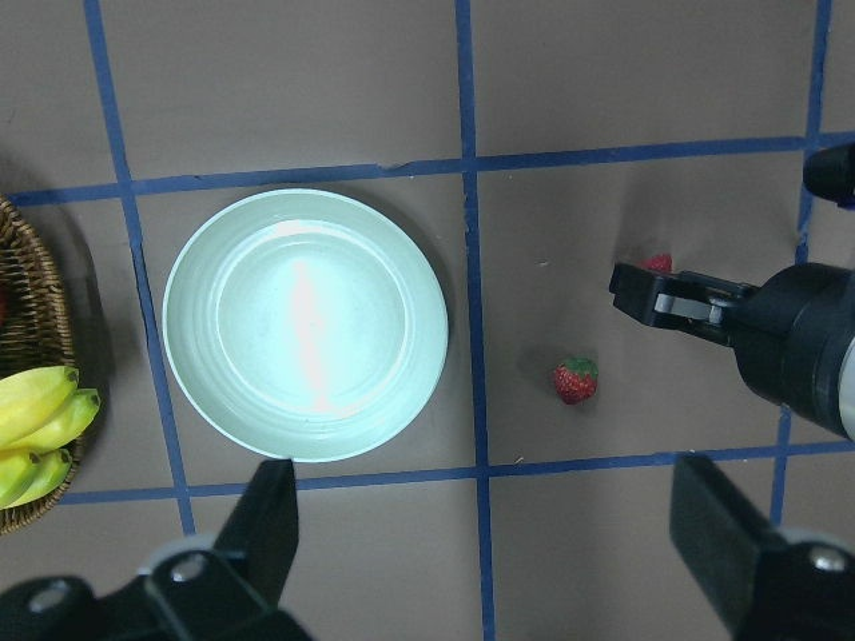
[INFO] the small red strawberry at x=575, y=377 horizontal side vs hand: Right
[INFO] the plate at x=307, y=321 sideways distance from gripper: 11 cm to the left
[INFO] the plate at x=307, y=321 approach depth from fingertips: 29 cm
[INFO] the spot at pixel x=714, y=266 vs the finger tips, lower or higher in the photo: Higher
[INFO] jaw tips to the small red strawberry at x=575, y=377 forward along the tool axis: 29 cm
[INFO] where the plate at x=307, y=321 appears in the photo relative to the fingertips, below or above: Above
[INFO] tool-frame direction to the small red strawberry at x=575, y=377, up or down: Down
